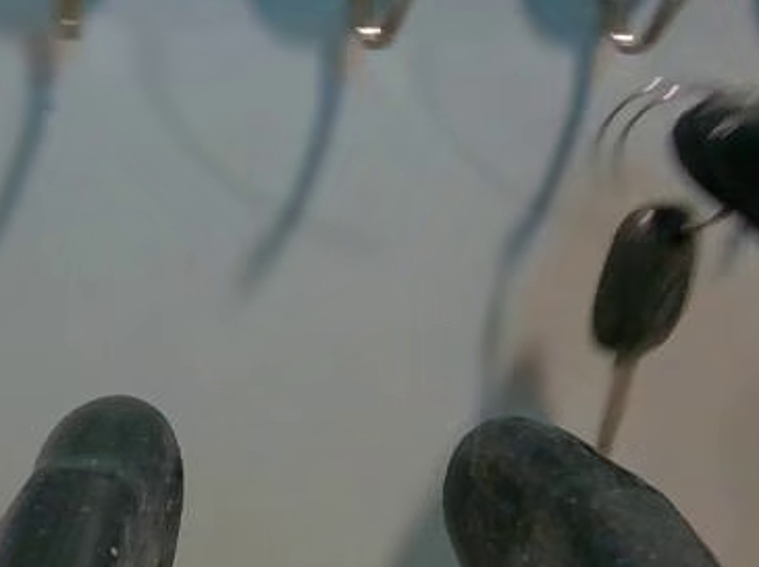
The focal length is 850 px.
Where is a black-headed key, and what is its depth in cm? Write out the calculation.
Position in the image: (643, 281)
Endpoints: (591, 312), (670, 335)
Size in the image = sqrt((670 - 591)^2 + (335 - 312)^2) = 82 px
Physical size ≈ 1.8 cm
Distance = focal length * physical size / size in the image = 850 * 1.8 / 82 = 18.7 cm
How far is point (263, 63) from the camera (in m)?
0.19
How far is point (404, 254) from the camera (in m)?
0.21
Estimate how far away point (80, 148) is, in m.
0.18
